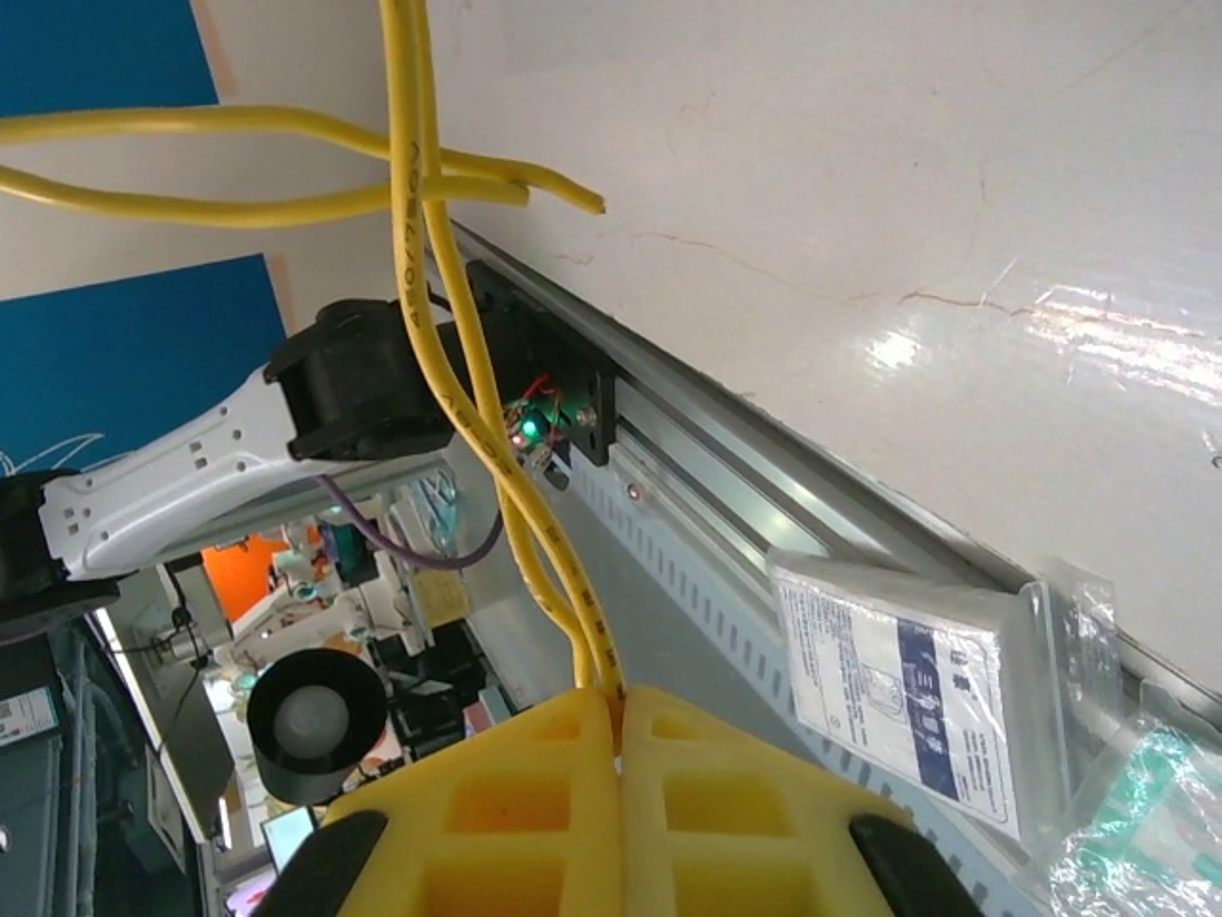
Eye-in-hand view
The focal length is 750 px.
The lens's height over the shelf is 174 millimeters.
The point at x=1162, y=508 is 0 millimeters above the shelf.
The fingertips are 146 millimeters off the shelf.
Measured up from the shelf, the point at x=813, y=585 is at 21 millimeters.
